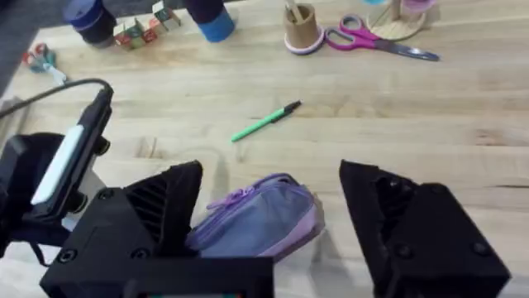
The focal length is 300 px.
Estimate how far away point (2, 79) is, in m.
2.28
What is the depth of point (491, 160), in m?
0.42
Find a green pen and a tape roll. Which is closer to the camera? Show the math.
Green pen: at (285, 111), depth ≈ 54.9 cm
Tape roll: at (202, 16), depth ≈ 62.6 cm
Depths: 54.9 < 62.6
Closer: green pen
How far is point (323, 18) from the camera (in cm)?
61.9
